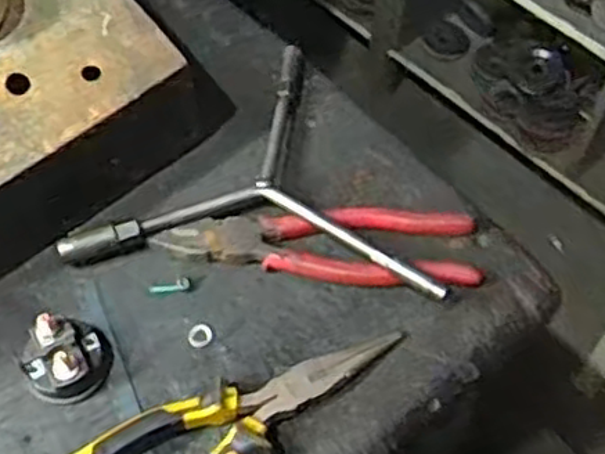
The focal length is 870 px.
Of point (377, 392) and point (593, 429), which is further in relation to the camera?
point (593, 429)

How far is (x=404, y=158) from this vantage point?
1.936 ft

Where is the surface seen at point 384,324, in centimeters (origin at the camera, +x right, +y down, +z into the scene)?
(4.8, 5.8, 51.9)

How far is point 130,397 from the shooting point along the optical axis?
492 millimetres

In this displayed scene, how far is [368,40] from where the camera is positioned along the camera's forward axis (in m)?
1.765

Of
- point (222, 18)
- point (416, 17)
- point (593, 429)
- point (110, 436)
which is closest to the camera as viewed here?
point (110, 436)

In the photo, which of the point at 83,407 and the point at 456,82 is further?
the point at 456,82

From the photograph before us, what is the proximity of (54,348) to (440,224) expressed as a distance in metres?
0.238

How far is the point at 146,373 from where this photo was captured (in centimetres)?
50.2

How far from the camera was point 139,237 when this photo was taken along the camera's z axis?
20.74 inches

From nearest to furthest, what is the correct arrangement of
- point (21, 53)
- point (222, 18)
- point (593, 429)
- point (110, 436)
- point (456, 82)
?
point (110, 436) < point (21, 53) < point (222, 18) < point (593, 429) < point (456, 82)

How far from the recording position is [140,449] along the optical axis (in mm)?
457

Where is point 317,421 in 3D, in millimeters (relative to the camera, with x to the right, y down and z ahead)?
(8, 107, 482)

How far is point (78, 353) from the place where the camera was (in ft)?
1.564

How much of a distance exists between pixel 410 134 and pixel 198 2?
1.237 m

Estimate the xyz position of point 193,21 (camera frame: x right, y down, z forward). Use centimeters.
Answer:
(-8.3, -15.5, 65.3)

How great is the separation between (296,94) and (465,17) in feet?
3.683

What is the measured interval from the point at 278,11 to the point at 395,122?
34.6 cm

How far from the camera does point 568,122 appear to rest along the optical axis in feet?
4.967

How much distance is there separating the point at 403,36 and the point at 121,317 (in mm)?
1269

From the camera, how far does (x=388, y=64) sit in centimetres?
176.9

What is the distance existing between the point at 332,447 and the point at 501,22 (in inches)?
49.31

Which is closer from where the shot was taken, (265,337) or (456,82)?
(265,337)
